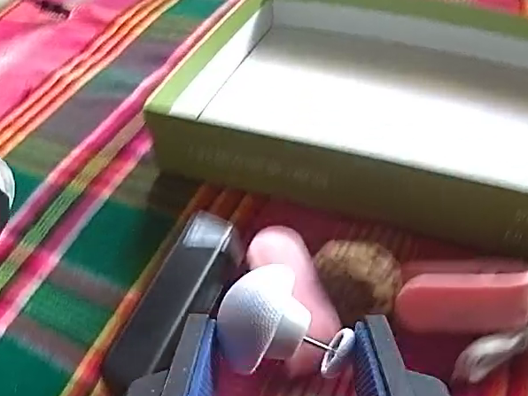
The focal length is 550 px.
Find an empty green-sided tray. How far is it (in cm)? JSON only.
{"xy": [374, 185], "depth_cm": 20.2}
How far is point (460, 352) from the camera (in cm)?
17.3
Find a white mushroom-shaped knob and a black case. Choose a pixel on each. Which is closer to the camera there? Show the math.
White mushroom-shaped knob: pixel (260, 320), depth: about 11.1 cm
Black case: pixel (170, 300), depth: about 16.2 cm
Compare the depths: 11.1 < 16.2
Closer: white mushroom-shaped knob
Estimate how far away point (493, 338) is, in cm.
16.3
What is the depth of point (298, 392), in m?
0.166
